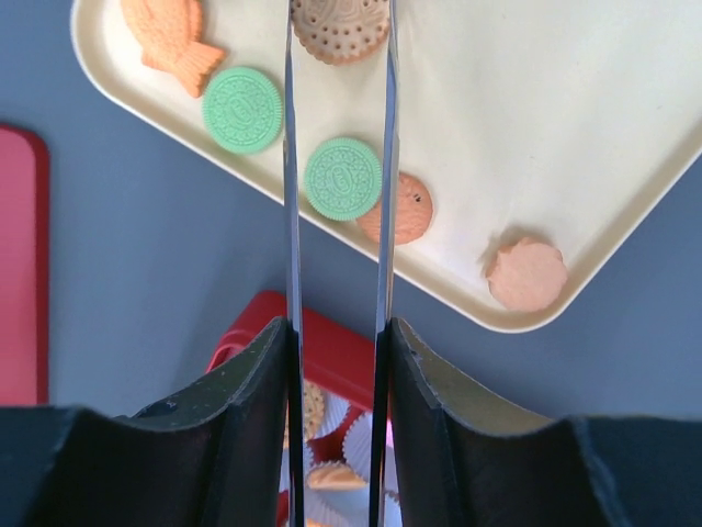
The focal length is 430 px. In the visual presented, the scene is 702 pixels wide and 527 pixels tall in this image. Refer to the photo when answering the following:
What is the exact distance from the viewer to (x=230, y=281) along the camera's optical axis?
0.272 m

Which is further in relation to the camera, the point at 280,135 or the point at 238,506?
the point at 280,135

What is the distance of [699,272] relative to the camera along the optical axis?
0.243m

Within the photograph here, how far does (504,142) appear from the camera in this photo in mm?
228

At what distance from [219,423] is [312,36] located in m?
0.193

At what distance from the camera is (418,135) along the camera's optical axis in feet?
0.759

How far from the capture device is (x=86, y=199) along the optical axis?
0.863ft

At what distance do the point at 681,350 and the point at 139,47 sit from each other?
0.359 meters

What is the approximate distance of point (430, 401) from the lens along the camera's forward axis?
0.260ft

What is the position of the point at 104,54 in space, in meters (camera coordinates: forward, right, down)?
(0.229, -0.133, -0.115)

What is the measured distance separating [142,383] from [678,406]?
36.0cm

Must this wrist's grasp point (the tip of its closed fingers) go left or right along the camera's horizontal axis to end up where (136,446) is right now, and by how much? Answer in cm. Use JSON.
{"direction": "left", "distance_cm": 1.8}

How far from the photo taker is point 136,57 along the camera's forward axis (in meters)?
0.230

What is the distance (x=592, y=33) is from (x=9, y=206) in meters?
0.343

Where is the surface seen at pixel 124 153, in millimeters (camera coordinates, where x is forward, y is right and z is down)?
(251, -133, -67)

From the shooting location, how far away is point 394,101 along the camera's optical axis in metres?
0.223

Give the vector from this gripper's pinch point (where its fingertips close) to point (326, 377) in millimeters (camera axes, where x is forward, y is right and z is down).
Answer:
(74, -9, 37)

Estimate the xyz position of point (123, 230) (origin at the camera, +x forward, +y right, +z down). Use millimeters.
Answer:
(267, -142, -23)

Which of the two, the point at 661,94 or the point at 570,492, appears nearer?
the point at 570,492

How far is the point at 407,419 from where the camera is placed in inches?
3.94

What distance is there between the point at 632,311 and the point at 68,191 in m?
0.350

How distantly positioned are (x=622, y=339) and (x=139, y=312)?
1.012 ft

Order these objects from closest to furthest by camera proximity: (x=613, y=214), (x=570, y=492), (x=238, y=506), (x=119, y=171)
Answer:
(x=570, y=492)
(x=238, y=506)
(x=613, y=214)
(x=119, y=171)

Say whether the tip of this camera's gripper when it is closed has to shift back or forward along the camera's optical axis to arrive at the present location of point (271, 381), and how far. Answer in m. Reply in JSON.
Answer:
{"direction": "back", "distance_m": 0.050}

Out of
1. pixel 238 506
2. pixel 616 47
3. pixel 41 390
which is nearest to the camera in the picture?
pixel 238 506

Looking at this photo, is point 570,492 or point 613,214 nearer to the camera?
point 570,492

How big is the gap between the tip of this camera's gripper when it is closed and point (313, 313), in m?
0.123
